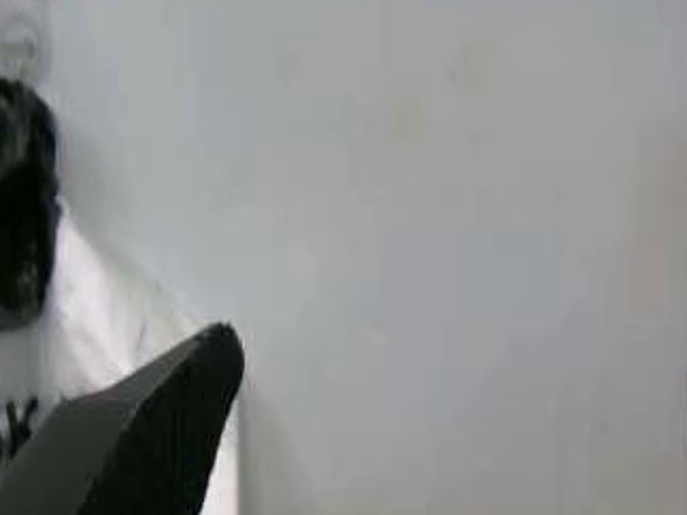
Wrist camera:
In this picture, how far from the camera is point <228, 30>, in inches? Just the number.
21.1
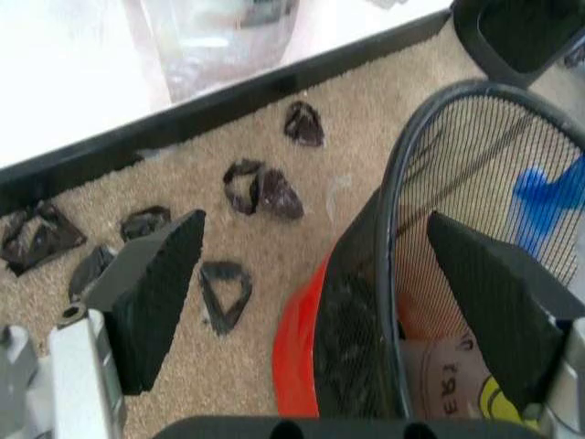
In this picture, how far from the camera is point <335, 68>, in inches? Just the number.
19.2
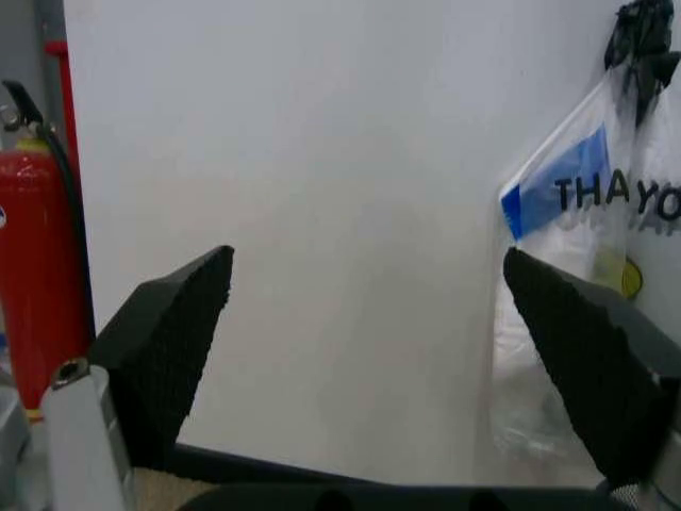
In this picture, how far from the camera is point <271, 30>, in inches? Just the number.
18.8
